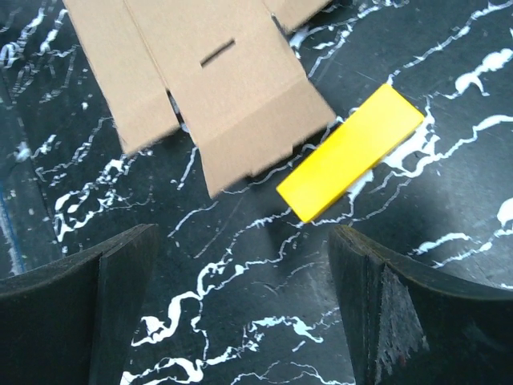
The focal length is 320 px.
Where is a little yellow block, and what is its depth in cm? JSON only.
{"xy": [385, 119], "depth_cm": 17.1}
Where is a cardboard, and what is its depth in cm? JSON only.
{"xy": [220, 54], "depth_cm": 22.8}
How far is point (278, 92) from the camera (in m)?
0.208
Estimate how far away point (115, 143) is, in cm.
28.1
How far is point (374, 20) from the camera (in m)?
0.188
